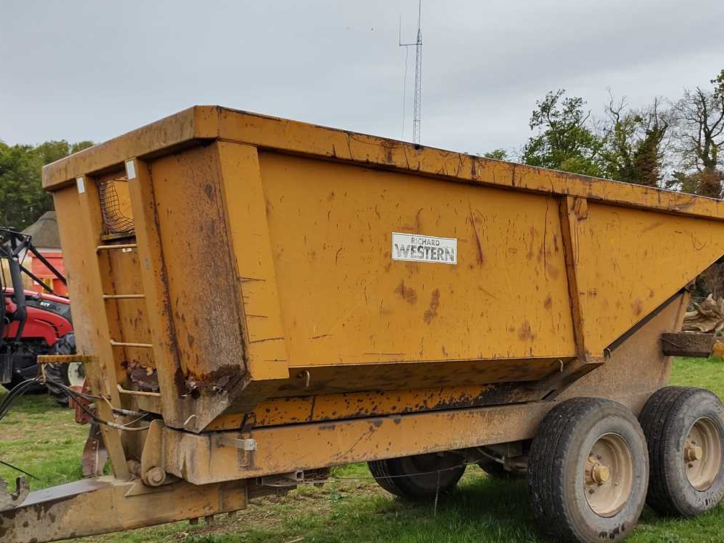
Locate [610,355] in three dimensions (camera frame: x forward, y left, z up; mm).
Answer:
(5033, -1633, -552)

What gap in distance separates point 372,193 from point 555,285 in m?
1.44

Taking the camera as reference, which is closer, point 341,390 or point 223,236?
point 223,236

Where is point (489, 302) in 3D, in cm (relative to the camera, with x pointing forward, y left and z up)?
(423, -70, -17)

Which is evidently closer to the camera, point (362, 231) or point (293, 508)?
point (362, 231)

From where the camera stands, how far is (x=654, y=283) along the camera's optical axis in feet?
16.7

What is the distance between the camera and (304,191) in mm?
3514

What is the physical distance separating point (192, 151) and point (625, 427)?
325 centimetres

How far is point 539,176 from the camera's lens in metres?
4.40

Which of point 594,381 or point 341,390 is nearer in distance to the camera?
point 341,390

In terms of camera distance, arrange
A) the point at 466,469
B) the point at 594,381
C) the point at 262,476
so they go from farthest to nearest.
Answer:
the point at 466,469, the point at 594,381, the point at 262,476

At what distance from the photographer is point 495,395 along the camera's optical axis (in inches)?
185

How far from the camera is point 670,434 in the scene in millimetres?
5242

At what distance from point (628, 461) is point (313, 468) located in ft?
7.41

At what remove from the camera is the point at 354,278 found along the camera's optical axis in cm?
368

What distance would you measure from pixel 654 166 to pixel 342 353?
34.4m

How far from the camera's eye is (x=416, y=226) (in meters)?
3.91

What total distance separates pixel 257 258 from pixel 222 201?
0.90 feet

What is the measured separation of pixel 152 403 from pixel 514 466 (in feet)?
7.90

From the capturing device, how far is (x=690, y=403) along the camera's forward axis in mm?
5355

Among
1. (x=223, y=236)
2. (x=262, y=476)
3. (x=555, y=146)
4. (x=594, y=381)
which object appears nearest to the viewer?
(x=223, y=236)

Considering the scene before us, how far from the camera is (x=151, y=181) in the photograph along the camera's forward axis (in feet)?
11.6

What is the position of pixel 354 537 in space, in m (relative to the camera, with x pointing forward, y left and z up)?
(5.08, 0.05, -1.76)
